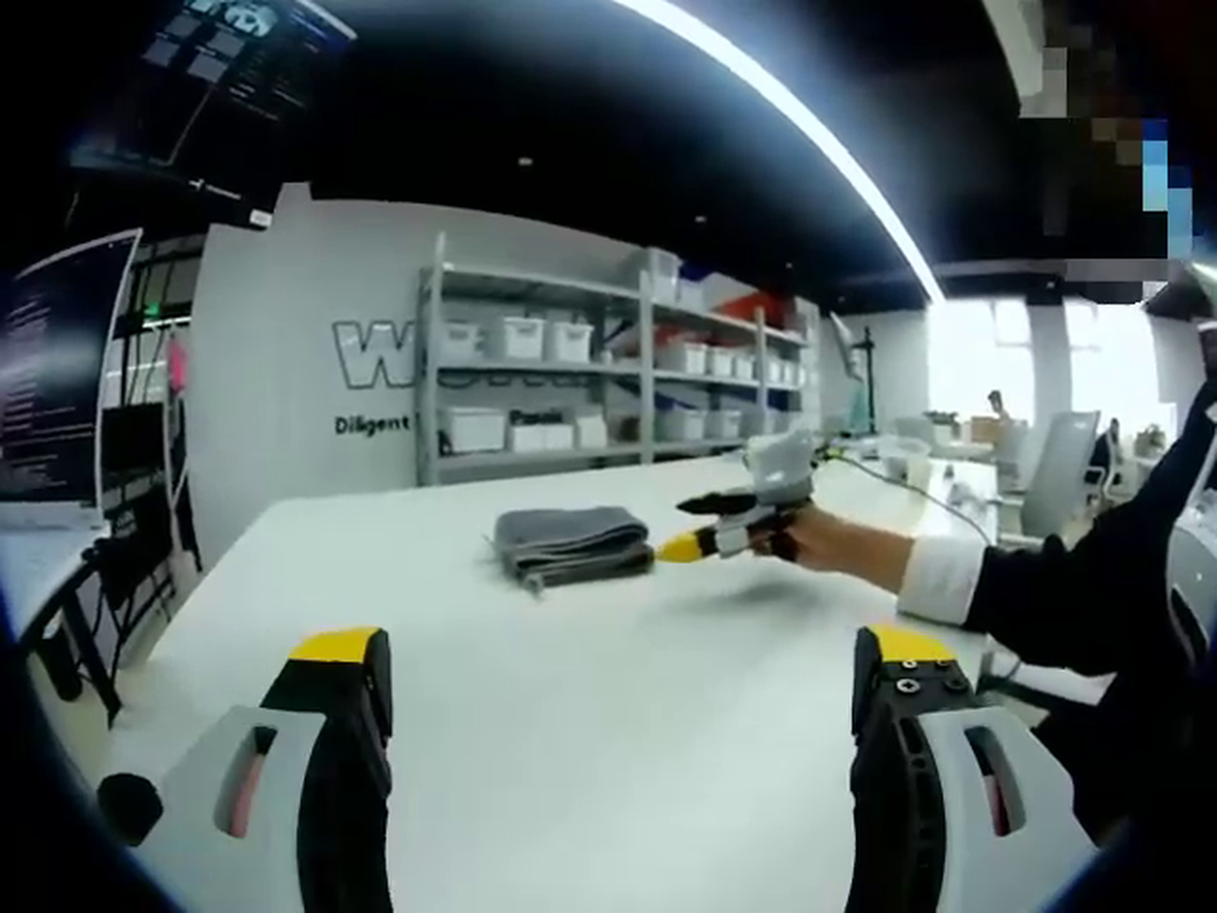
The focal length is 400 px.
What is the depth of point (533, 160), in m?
2.08
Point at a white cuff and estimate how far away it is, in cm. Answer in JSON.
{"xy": [944, 562], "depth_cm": 28.2}
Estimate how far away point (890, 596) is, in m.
0.35
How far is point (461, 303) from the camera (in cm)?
256.1
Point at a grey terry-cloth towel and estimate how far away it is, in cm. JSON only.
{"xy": [546, 546], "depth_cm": 45.2}
